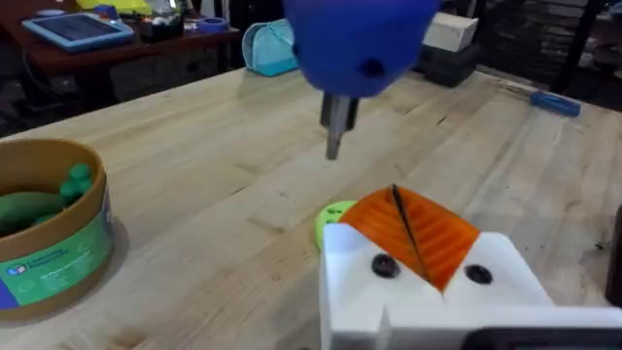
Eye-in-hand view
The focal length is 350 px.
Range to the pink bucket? I don't see any pink bucket in this image.
which is deeper point [271, 41] or the bucket point [271, 41]
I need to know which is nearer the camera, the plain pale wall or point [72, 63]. No plain pale wall in view, so I can't say.
